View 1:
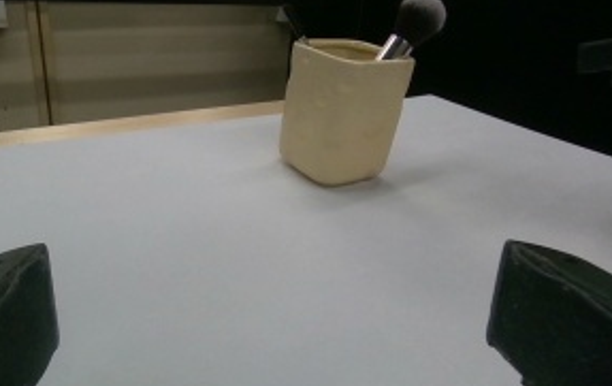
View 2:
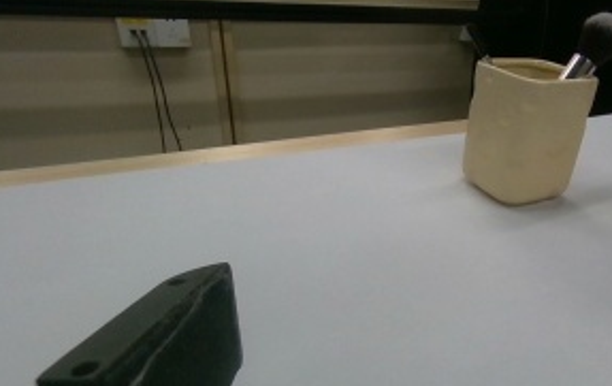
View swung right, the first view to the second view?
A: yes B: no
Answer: B
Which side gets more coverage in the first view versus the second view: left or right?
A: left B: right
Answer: B
